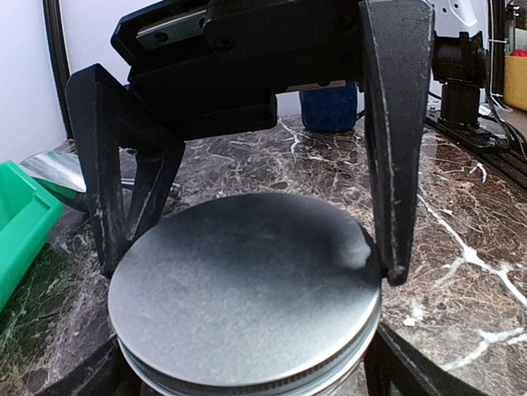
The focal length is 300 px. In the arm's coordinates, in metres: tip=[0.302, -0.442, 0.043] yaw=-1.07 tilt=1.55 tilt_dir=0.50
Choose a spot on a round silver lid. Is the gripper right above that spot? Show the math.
Round silver lid: at (249, 292)
Where the gripper would land: (254, 346)
Gap right in the image: about 0.002 m
Gap up in the image: about -0.005 m (measured in the arm's xy plane; from this camera angle, the point appears above the landing spot)
Image right, in the arm's axes = (cos(yaw), sin(yaw)) = (cos(-1.07), sin(-1.07)) = (0.480, -0.877)
Image up, in the arm's axes = (-sin(yaw), cos(yaw)) = (0.877, 0.480)
Move = gap right * image right + gap up * image up = 0.002 * (0.480, -0.877) + (-0.005) * (0.877, 0.480) = (-0.003, -0.004) m
Goal = tip + move = (0.302, -0.442) + (-0.003, -0.004) = (0.299, -0.446) m
Distance to move = sqrt((-0.003)^2 + (-0.004)^2) = 0.005 m
Lined up (within 0.02 m)? 0.005 < 0.02, so yes
